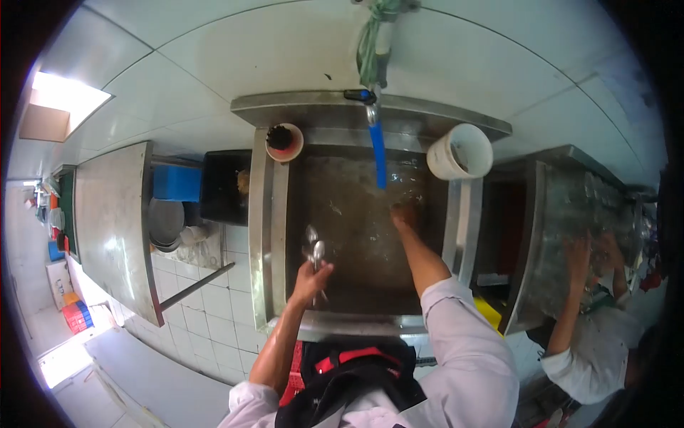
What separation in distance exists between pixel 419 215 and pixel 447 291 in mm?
351

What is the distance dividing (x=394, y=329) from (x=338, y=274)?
28.7cm

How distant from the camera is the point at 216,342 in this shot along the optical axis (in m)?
1.428

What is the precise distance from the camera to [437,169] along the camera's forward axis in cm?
45.7

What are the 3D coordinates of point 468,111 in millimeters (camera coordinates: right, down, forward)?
(248, -209, 339)

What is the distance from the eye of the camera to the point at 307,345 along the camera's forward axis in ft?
1.779

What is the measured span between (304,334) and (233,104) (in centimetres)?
59.0

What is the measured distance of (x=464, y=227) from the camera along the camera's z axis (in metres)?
0.499

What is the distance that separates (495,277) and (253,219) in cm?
99.9

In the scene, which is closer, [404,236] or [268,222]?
[268,222]

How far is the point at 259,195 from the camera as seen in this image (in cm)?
50.5

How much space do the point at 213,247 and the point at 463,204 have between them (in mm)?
1357

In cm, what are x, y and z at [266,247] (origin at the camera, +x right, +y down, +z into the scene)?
(-18.9, 7.3, 52.9)

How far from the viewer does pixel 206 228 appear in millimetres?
1125

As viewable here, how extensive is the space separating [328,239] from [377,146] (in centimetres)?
47.1

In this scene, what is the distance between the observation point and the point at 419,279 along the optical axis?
1.519 feet

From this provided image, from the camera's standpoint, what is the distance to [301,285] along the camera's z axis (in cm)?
49.5

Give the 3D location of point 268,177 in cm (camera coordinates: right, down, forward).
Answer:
(-17.7, -9.9, 50.8)

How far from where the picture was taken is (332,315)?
55.8 cm
